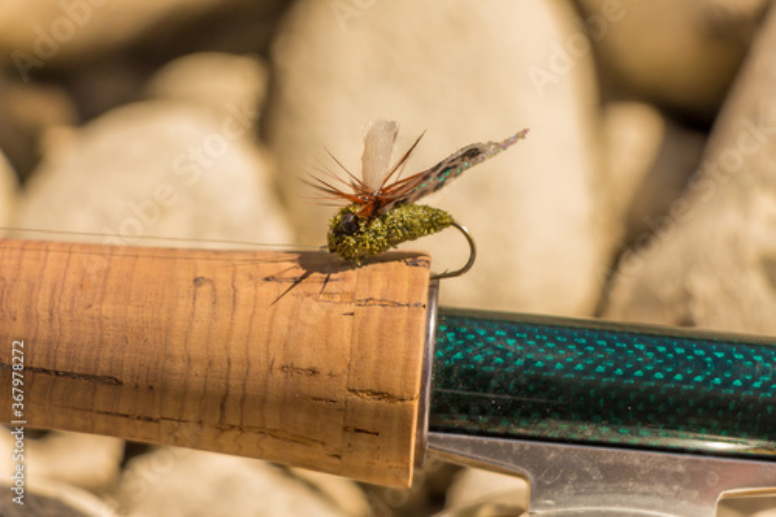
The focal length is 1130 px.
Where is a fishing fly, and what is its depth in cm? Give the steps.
Position in the image: (396, 196)
Opposite edges: (328, 232), (526, 132)
Span in the image = sqrt((526 - 328)^2 + (232 - 132)^2) = 222 px
Real span ≈ 2.5 cm
Depth = focal length * real span / span in the image = 1130 * 2.5 / 222 = 12.7 cm
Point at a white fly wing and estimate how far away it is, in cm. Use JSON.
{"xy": [377, 152], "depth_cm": 12.8}
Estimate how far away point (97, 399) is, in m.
0.13
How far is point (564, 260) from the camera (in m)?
0.19
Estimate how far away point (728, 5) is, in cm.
18.3
